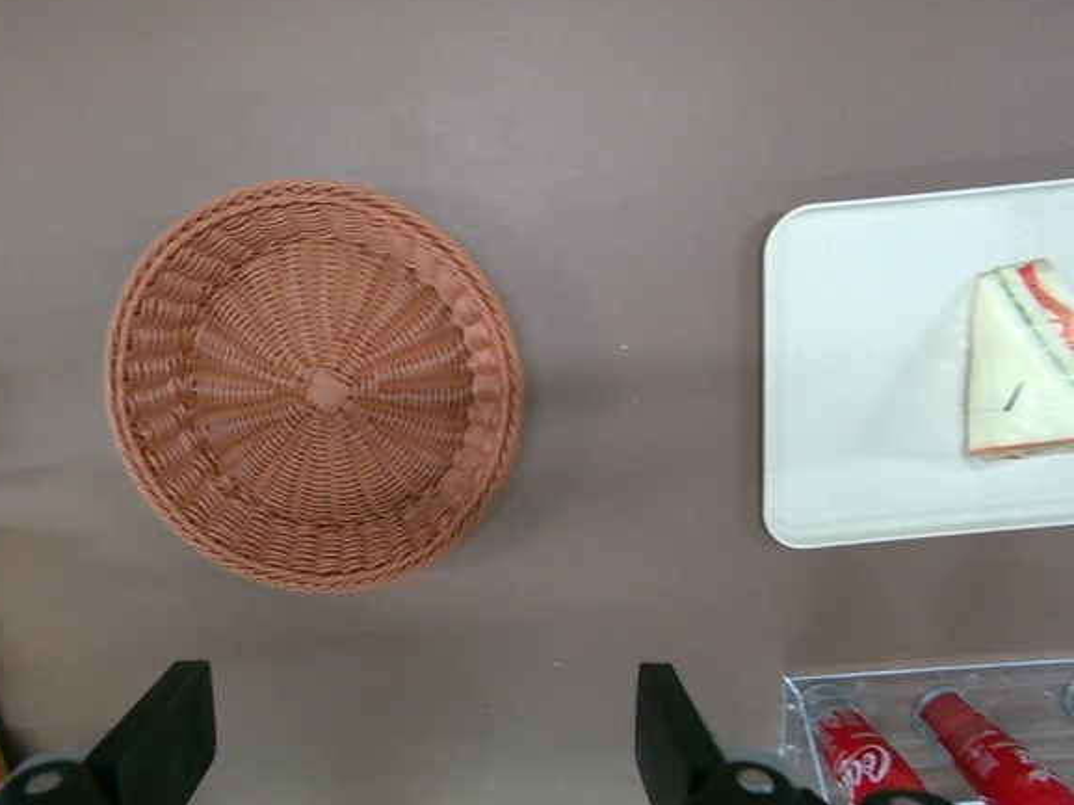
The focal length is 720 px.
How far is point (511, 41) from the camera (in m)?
0.497
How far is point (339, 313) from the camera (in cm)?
52.9
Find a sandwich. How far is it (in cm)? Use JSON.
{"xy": [1021, 357], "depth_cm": 49.6}
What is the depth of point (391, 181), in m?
0.520
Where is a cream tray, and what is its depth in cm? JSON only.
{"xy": [851, 357], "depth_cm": 54.8}
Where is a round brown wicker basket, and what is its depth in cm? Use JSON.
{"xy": [318, 382], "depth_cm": 54.0}
